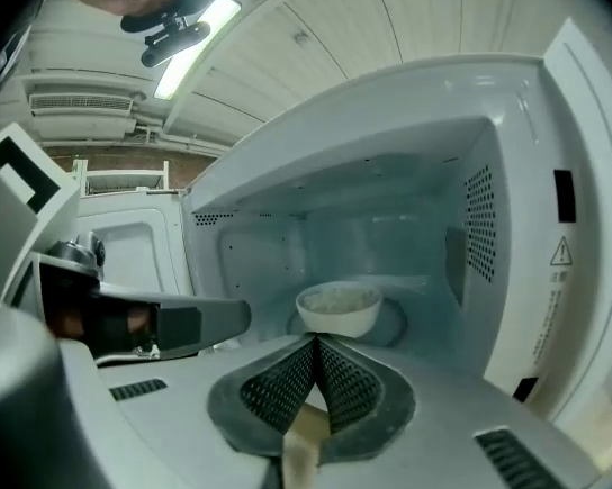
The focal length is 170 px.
viewer distance to pixel (433,251) ... 26.0cm
Distance (pixel (309,247), pixel (205,224)) ... 24.6cm
distance camera to pixel (205,224) ... 21.7cm
pixel (252,145) camera distance ... 12.4cm
camera-to-pixel (262,100) distance ... 202.7cm
pixel (309,247) or pixel (304,118) farther away ... pixel (309,247)
pixel (437,241) depth estimate ... 25.2cm
distance pixel (437,241) to pixel (304,118) ... 29.0cm
